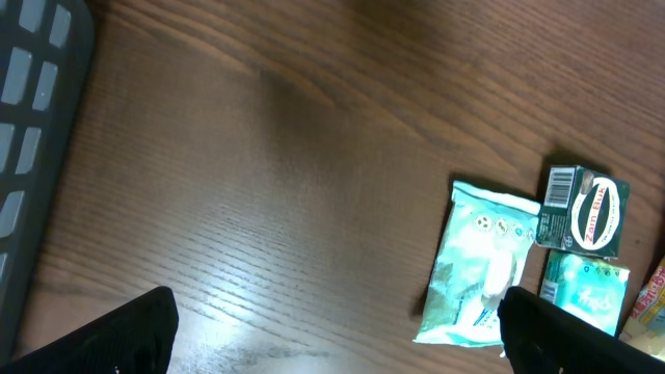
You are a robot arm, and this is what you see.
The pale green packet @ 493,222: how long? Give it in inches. 4.6
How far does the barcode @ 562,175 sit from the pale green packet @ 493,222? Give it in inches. 2.8
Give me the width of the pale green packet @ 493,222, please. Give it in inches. 2.3
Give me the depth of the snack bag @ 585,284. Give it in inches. 10.0
